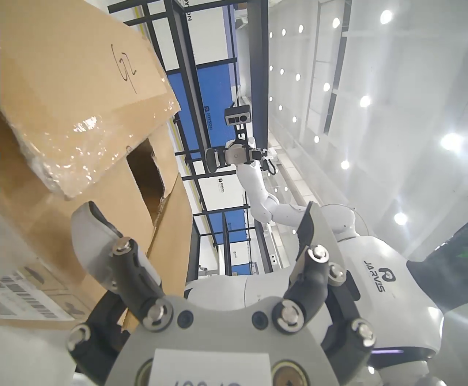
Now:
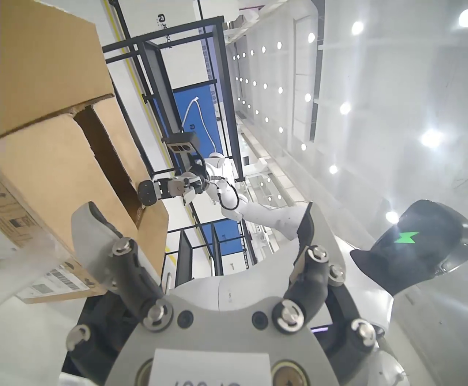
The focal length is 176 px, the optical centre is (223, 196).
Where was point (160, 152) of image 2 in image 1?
[172, 134]
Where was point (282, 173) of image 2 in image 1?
[292, 165]
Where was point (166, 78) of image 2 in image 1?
[190, 51]
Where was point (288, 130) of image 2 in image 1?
[302, 120]
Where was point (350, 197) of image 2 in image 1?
[360, 195]
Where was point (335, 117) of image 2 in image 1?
[353, 110]
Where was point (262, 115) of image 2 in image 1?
[276, 102]
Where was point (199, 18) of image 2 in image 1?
out of view
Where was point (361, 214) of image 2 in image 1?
[368, 213]
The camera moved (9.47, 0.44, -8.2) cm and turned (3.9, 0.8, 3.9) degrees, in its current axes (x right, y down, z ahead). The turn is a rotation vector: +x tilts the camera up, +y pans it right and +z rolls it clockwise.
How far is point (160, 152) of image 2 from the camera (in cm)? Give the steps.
Same point in image 1: (172, 134)
Lens distortion: small
With the camera's turn undone = (172, 134) rotated by (-3.9, -0.8, -3.9) degrees = (167, 151)
Parallax in x = 167 - 160 = 7 px, too small to triangulate
Estimated depth ≈ 308.8 cm
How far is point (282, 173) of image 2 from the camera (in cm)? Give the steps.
Same point in image 1: (292, 165)
Lens distortion: small
With the camera's turn undone = (292, 165) rotated by (-3.9, -0.8, -3.9) degrees = (287, 173)
Parallax in x = 287 - 282 = 5 px, too small to triangulate
Estimated depth ≈ 609.2 cm
